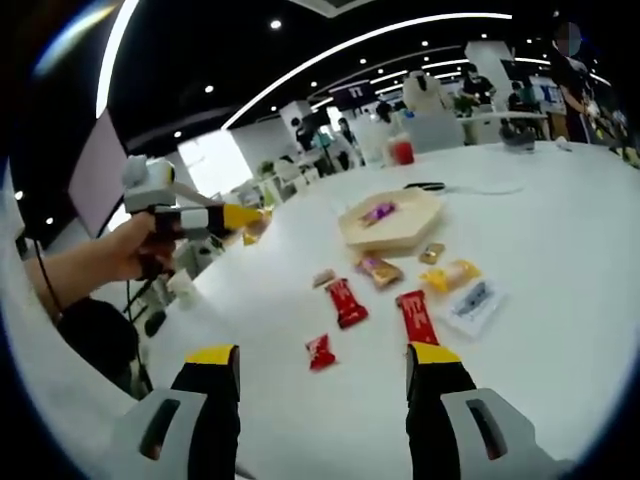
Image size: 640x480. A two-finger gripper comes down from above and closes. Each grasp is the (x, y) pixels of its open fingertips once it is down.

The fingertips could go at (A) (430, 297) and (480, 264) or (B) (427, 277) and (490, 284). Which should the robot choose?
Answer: A

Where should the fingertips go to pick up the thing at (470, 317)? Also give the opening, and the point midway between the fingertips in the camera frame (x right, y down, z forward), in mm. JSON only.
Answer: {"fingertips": [[430, 298], [482, 265]], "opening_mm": 86, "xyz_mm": [160, 39, 214]}

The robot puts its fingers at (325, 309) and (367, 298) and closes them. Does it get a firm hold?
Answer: Yes

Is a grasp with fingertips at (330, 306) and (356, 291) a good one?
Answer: Yes

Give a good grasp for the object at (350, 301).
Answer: [[328, 308], [360, 292]]

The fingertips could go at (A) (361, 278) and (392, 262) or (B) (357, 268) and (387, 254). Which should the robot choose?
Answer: A

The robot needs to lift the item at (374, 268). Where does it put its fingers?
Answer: [[363, 281], [392, 262]]

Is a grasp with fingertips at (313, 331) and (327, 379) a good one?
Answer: Yes

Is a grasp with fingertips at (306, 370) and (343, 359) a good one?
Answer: Yes

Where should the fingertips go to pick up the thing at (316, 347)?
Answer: [[310, 335], [336, 371]]

